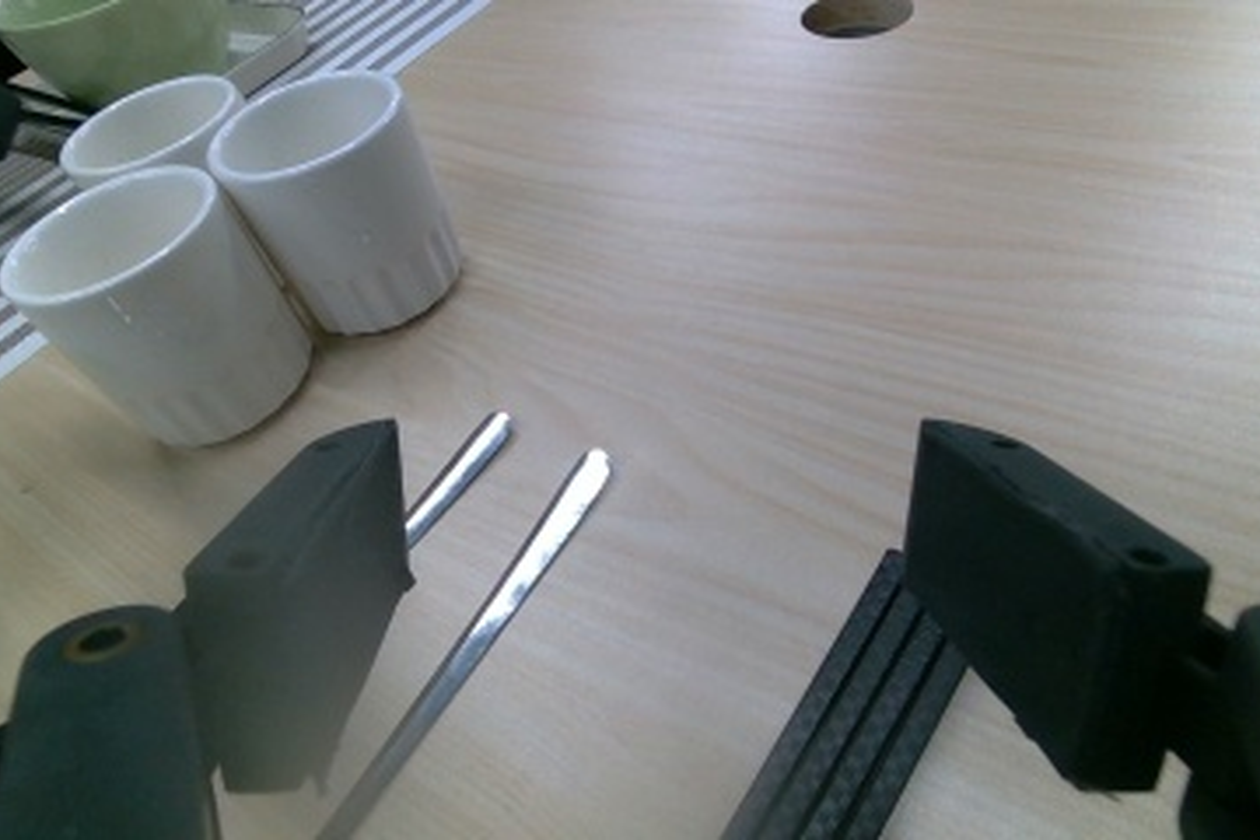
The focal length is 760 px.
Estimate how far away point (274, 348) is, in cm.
24.0
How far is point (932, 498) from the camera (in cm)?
9.3
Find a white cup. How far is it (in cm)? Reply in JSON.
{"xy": [134, 278], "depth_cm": 19.8}
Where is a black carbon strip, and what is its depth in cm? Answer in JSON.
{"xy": [824, 792], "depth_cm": 14.7}
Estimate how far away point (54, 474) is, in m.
0.26
